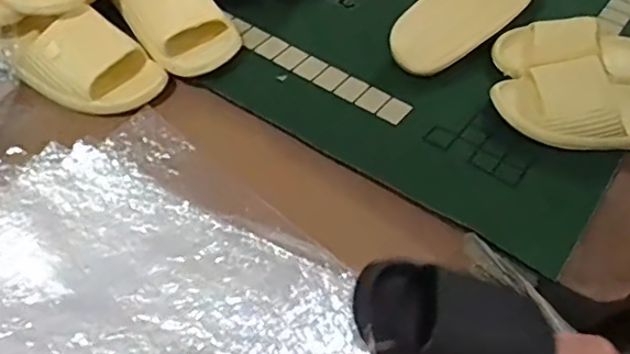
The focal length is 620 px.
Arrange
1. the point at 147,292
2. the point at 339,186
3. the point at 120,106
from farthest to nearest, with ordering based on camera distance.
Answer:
the point at 120,106 > the point at 339,186 > the point at 147,292

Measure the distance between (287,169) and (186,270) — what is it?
17.0cm

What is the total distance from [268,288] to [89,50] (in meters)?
0.375

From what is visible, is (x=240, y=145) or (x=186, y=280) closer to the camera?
(x=186, y=280)

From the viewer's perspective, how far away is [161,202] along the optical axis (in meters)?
0.606

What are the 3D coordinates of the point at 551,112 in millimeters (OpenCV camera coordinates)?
(268, -73, 678)

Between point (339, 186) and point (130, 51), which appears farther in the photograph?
point (130, 51)

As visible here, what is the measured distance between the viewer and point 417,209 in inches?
25.13

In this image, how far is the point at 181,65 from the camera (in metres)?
0.762

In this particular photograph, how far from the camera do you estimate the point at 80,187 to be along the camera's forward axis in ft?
2.003

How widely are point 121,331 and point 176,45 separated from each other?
36.1 centimetres

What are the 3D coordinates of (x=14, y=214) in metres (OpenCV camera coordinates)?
(-0.269, 0.034, 0.592)

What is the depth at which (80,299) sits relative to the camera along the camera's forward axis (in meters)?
0.554

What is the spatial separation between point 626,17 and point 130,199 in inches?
27.80

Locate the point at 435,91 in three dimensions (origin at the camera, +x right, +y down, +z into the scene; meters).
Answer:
(0.151, -0.106, 0.756)

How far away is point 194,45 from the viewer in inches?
30.19

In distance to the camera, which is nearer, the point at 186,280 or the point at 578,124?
the point at 186,280

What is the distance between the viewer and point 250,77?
77.0 cm

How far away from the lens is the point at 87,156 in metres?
0.627

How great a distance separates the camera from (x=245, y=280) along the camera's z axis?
0.554 metres

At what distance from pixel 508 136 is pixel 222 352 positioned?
1.286 feet

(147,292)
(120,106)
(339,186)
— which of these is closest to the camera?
(147,292)

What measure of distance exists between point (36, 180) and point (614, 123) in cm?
59.6
